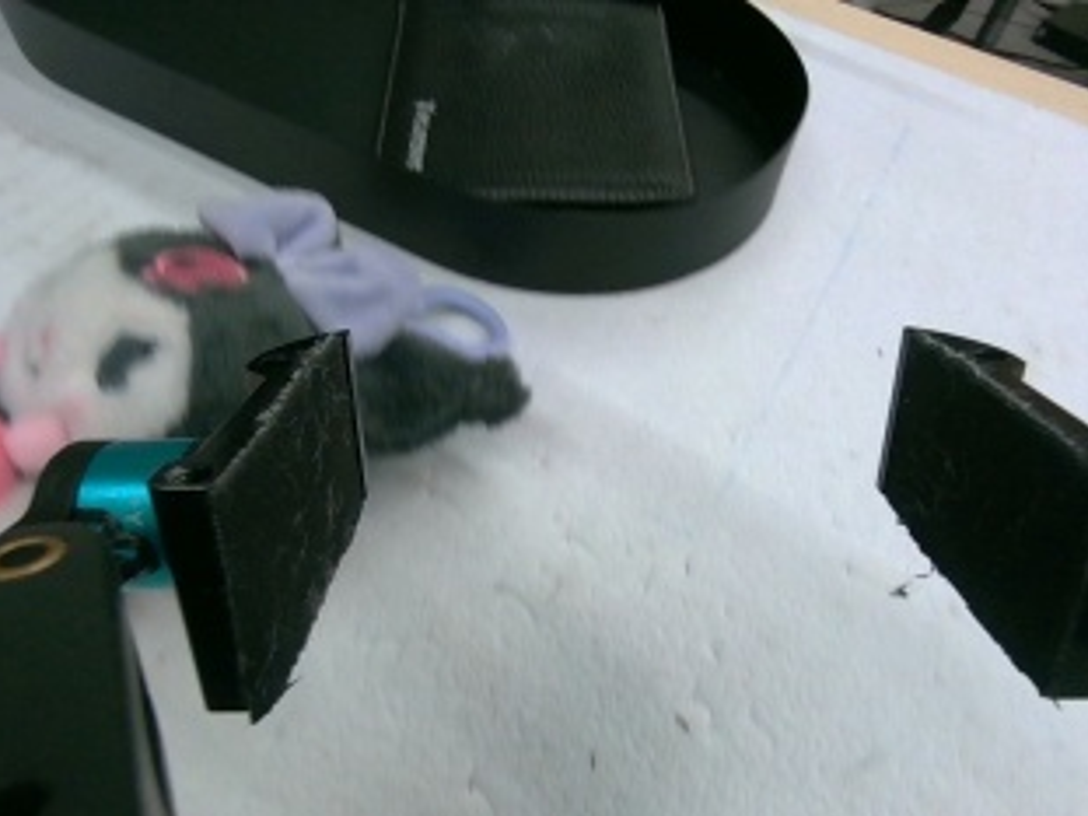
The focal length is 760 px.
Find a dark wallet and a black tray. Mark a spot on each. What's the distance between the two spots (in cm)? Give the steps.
Dark wallet: at (530, 110), depth ≈ 24.3 cm
Black tray: at (239, 61), depth ≈ 26.7 cm
Difference across the image ≈ 10.7 cm
Depth difference = 26.7 − 24.3 = 2.4 cm
Distance = √(difference across the image² + depth difference²) = √(10.7² + 2.4²) = 11.0 cm
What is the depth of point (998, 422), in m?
0.088
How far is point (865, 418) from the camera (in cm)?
20.1
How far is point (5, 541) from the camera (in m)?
0.069
